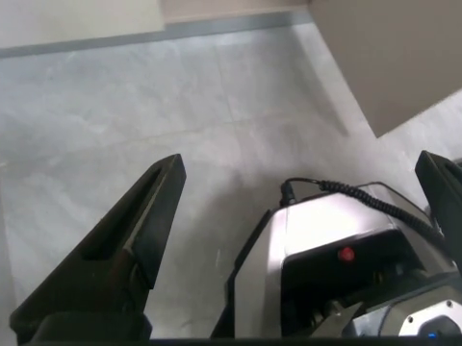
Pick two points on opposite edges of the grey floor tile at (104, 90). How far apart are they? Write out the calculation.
Physical size ≈ 26.1 cm
Edge pixels: (97, 49), (113, 142)
Size in the image = √((113 − 97)² + (142 − 49)²) = 94 px
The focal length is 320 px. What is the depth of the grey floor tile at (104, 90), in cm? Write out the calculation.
Depth = focal length × physical size / size in the image = 320 × 26.1 / 94 = 88.9 cm
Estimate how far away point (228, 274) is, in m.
0.836
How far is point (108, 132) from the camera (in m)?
0.818
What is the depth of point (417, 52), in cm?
59.2
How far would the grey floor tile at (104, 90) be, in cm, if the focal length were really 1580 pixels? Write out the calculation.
Depth = focal length × physical size / size in the image = 1580 × 26.1 / 94 = 438.7 cm
